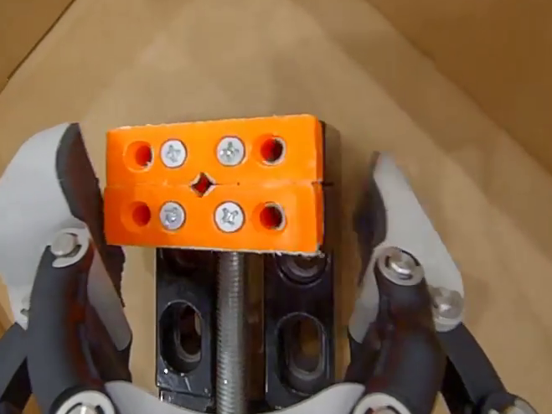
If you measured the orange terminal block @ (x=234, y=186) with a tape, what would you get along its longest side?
5.5 centimeters

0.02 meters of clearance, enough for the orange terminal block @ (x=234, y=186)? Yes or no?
No

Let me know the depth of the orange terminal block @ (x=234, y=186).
9.6 centimeters

